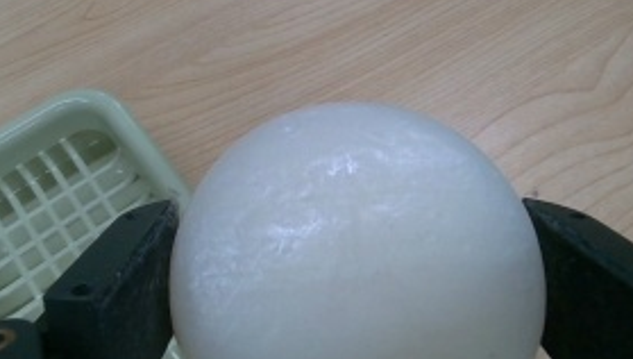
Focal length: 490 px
closer to camera: the pale green slotted tray near (30,226) or the white ball near (357,280)?
a) the pale green slotted tray b) the white ball

b

Need to know if the spot at pixel (3,307) is further from the camera than the spot at pixel (334,187).
a) No b) Yes

b

How far is the spot at pixel (60,42) from the white ball near (357,280)?
a) 20.8 cm b) 34.6 cm

a

Say the depth of the spot at pixel (218,73).
a) 99.1 cm b) 21.7 cm c) 46.3 cm d) 212.0 cm

b

Would you say the spot at pixel (30,310) is behind the spot at pixel (60,42), depth-wise, from the camera's view?
a) Yes b) No

b

Is the spot at pixel (305,28) nearer than 10 cm to the camera or not?
a) No b) Yes

a

Quick one: depth of the spot at pixel (393,87)?
a) 11.5 cm b) 21.8 cm c) 6.1 cm

b

